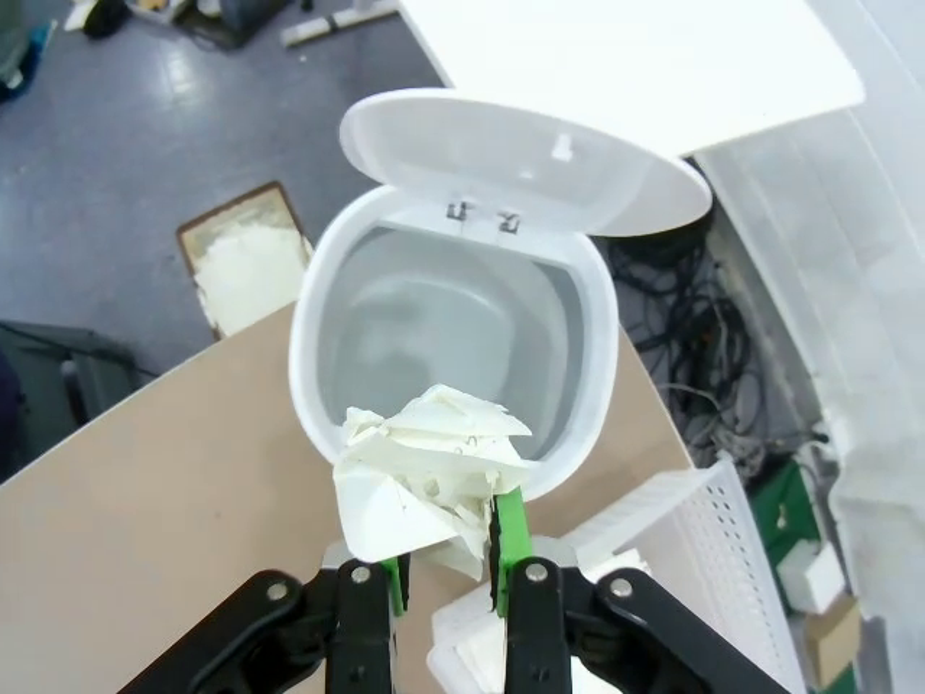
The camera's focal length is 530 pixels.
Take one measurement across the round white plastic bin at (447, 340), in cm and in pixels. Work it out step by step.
True size ≈ 13.0 cm
Opposite edges: (314, 256), (617, 332)
Size in the image = sqrt((617 - 314)^2 + (332 - 256)^2) = 312 px
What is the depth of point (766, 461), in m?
1.320
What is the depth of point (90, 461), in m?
0.289
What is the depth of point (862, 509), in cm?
121.5
